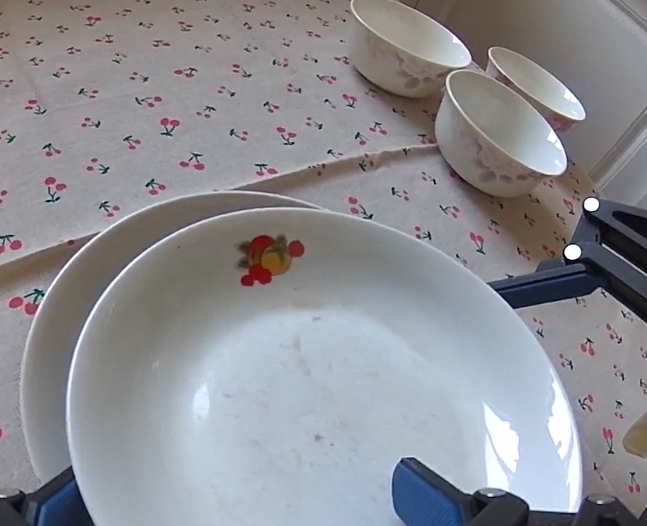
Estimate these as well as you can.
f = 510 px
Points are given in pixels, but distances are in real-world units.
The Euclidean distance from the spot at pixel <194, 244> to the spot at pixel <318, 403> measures 0.069m.
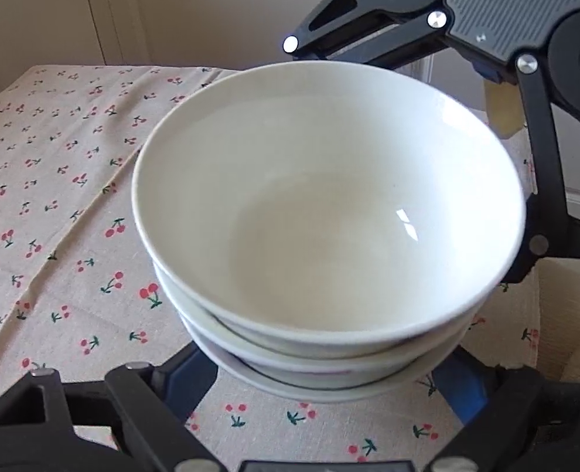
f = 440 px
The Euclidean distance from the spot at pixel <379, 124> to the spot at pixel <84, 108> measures 0.339m.
